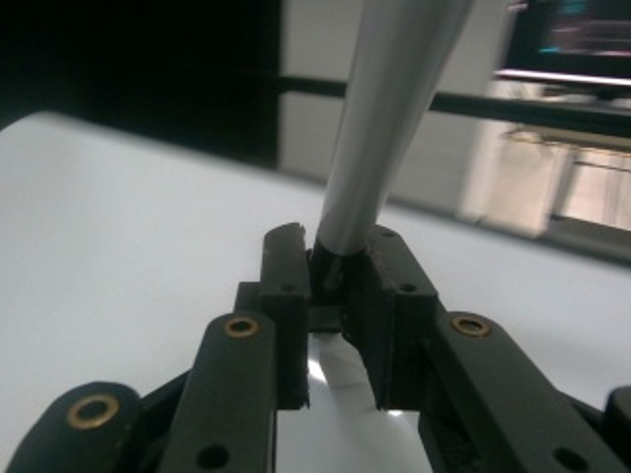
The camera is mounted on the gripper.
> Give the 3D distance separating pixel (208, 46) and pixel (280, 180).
My estimate is 1.377 m.
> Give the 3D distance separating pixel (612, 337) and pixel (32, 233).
My estimate is 0.208 m.
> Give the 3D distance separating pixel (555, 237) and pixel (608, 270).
My estimate is 1.531 m.
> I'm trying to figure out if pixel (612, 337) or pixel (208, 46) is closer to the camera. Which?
Pixel (612, 337).
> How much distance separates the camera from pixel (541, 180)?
Maybe 2.952 m.
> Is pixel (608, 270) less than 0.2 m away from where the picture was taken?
yes
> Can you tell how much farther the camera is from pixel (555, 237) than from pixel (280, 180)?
It's 1.308 m deeper.
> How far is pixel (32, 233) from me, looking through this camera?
Its depth is about 0.179 m.
